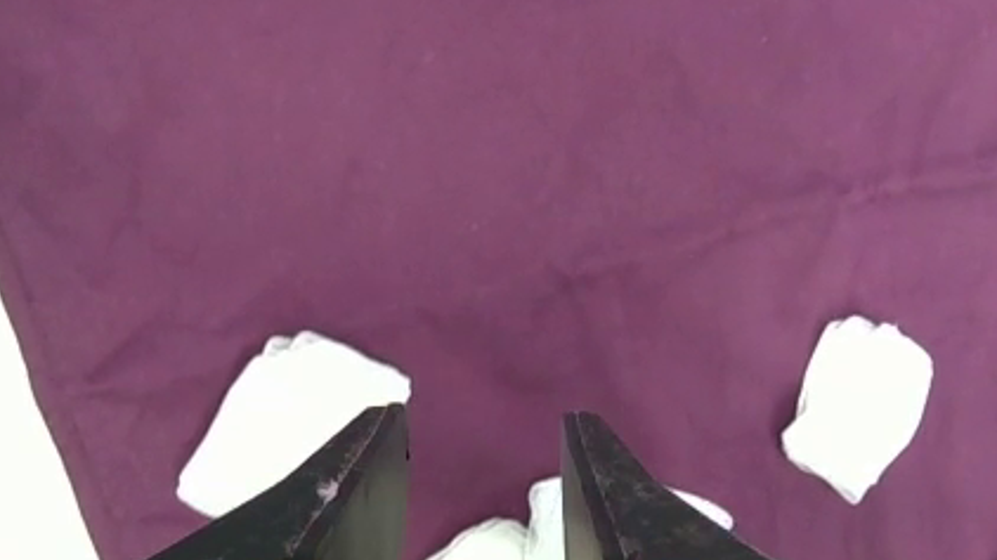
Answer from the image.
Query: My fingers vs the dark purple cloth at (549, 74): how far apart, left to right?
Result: The lateral offset of the dark purple cloth at (549, 74) from the gripper fingertips is 0.02 m to the right.
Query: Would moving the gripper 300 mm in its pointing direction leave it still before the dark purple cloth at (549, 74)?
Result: no
